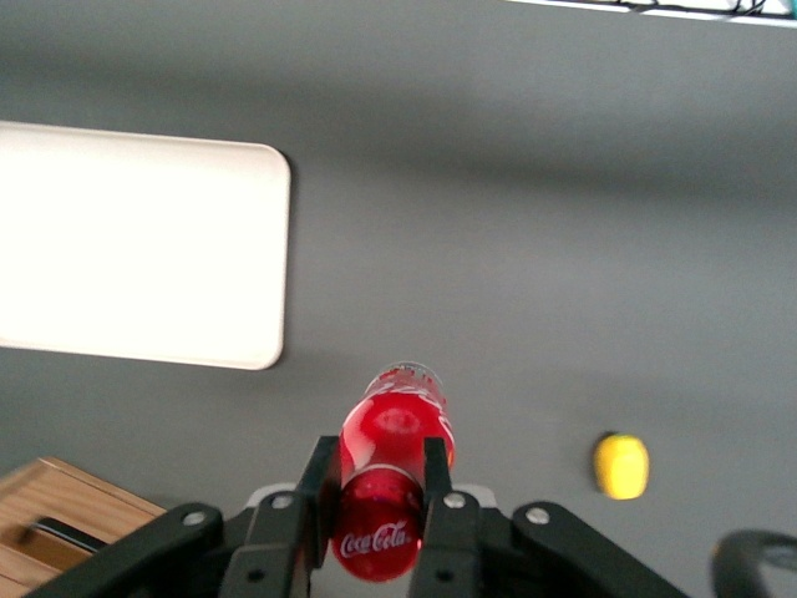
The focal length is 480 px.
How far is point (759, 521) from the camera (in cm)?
60.4
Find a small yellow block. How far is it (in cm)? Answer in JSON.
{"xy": [620, 454], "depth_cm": 55.9}
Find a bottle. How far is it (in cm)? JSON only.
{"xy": [377, 535], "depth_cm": 12.7}
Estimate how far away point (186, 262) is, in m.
0.570
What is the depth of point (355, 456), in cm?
16.9
